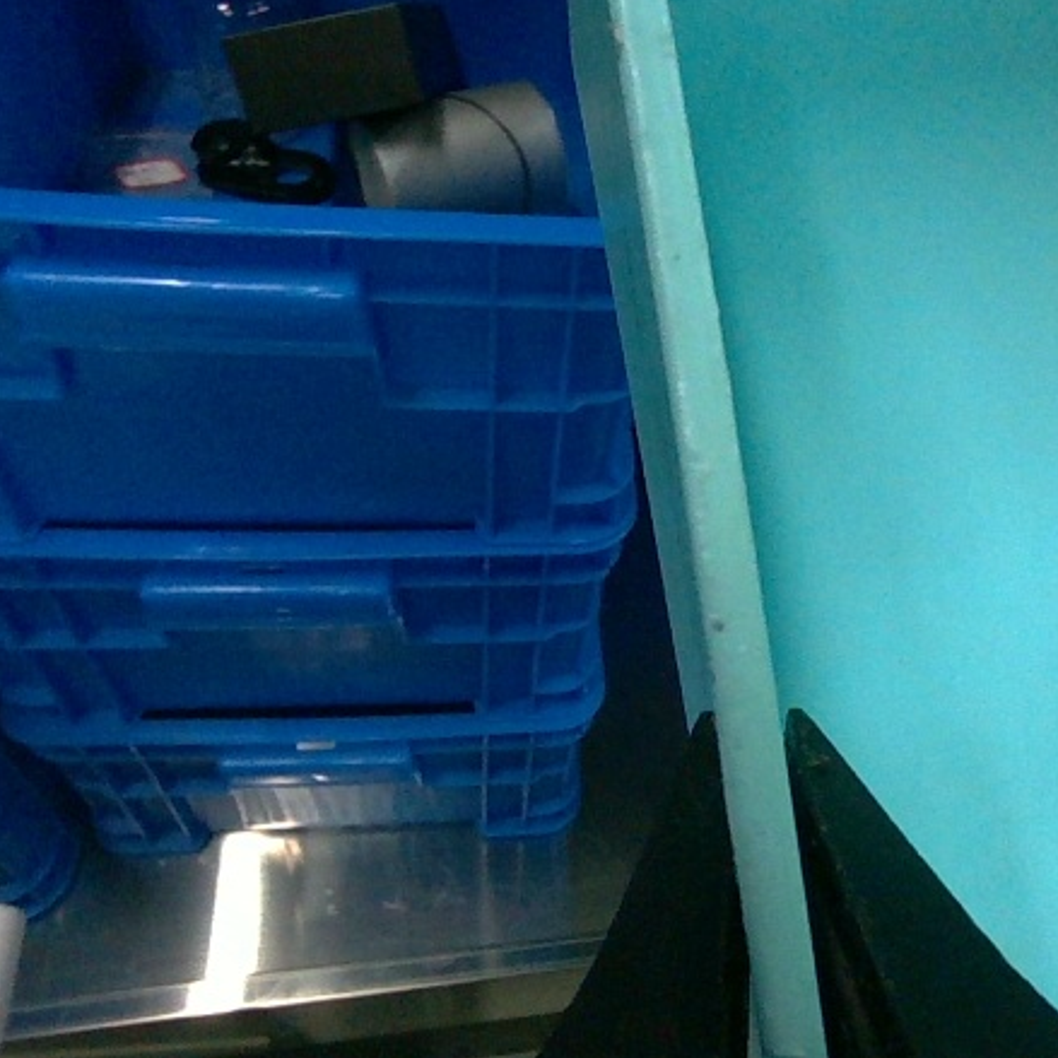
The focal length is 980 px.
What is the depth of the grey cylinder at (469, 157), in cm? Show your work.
Physical span ≈ 10.6 cm
Endpoints: (361, 176), (563, 142)
Span in the image = √((563 - 361)² + (176 - 142)²) = 205 px
Distance from the camera = focal length × physical span / span in the image = 980 × 10.6 / 205 = 50.7 cm
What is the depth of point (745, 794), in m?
0.073
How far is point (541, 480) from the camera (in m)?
0.385
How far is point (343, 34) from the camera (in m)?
0.452
